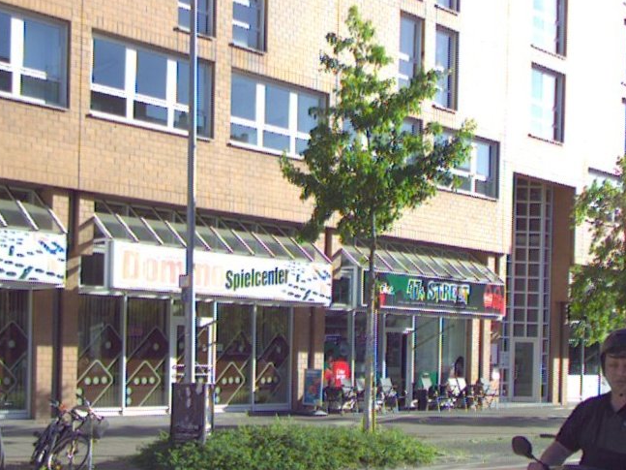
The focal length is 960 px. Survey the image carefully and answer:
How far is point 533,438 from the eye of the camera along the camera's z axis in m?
4.87

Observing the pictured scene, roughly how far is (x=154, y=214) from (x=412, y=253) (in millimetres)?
7810

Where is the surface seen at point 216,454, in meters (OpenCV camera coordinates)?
(-1.41, 3.05, 13.64)

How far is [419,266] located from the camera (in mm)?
27034

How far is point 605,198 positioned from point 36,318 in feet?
45.8

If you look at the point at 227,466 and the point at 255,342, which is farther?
the point at 255,342

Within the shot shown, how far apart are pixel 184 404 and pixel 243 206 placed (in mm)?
9044

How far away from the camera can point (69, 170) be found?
1941 centimetres

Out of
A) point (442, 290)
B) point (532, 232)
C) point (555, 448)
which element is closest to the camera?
point (555, 448)

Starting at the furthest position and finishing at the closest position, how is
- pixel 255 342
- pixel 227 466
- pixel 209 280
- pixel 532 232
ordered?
pixel 532 232
pixel 255 342
pixel 209 280
pixel 227 466

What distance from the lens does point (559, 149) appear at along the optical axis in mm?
33256

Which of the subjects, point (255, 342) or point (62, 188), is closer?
point (62, 188)

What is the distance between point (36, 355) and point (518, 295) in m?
21.0

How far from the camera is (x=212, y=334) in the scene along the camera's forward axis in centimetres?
2302

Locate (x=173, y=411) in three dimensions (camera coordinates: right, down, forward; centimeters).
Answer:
(-214, 257, 1440)

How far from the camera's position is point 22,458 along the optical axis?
1362 centimetres

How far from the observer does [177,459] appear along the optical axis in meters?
13.3

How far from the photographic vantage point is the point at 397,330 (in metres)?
31.6

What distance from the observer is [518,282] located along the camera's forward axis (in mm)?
35731

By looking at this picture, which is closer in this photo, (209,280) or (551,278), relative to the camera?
(209,280)

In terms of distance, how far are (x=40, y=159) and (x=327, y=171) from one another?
18.9 ft

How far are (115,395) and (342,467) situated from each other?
7.95 metres

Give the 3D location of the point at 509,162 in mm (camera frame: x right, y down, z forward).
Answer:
(5985, -2070, 31120)
